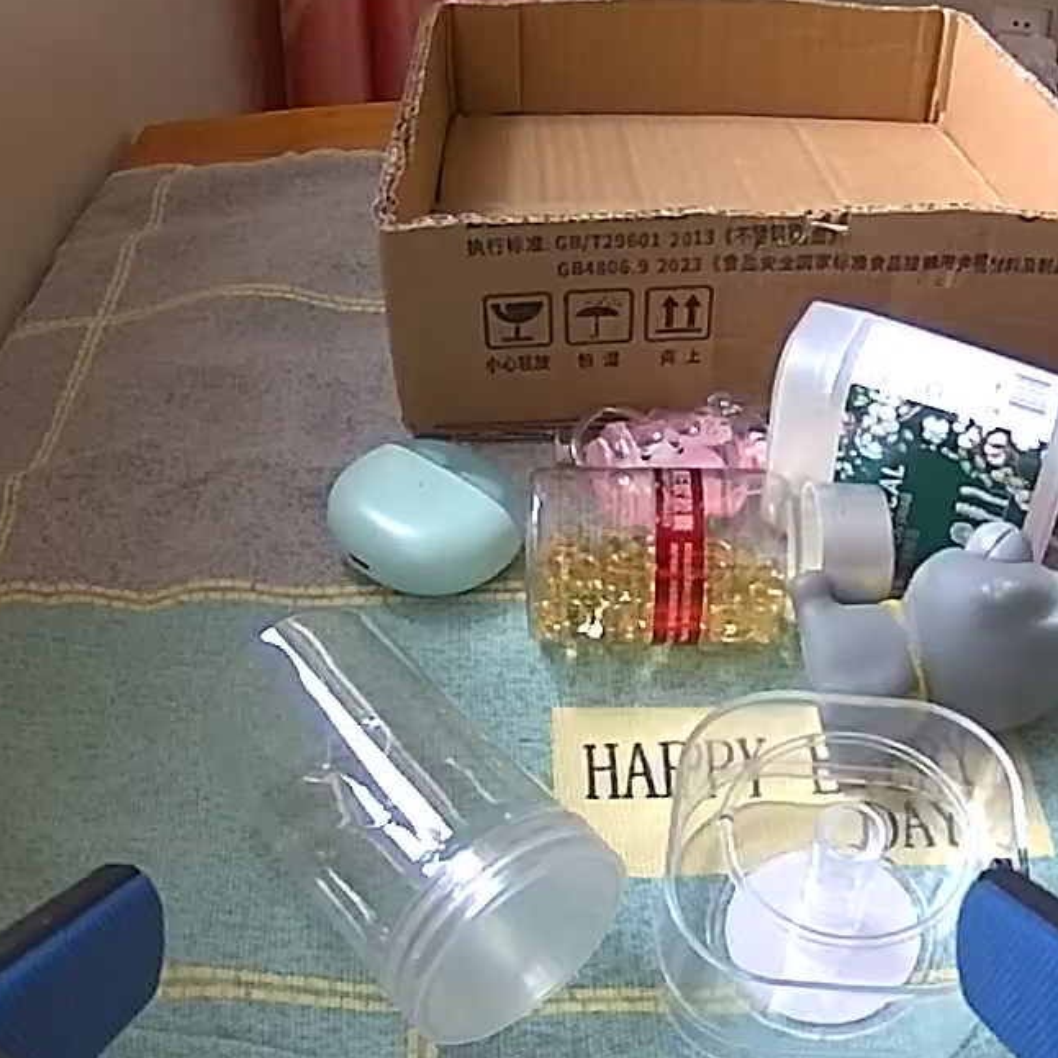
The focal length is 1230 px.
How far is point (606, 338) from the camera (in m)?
0.369
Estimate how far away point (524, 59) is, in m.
0.539
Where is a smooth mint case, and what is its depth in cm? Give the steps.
Location: (423, 518)
Opposite edges: (326, 519), (523, 519)
Size in the image = 523 - 326 = 197 px
Physical size ≈ 5.6 cm
Distance from the camera = focal length × physical size / size in the image = 1230 × 5.6 / 197 = 35.0 cm
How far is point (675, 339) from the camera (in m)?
0.370
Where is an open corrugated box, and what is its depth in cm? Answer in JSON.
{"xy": [775, 261], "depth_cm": 35.1}
